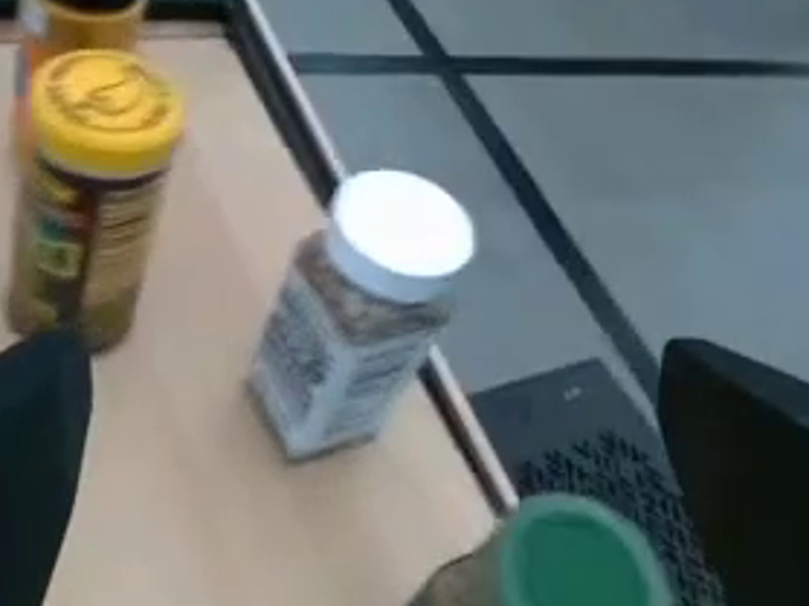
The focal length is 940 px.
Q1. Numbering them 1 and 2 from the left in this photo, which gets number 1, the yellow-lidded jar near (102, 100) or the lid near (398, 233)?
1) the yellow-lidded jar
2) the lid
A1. 1

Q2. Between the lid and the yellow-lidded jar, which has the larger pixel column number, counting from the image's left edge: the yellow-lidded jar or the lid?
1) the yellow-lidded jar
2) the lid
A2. 2

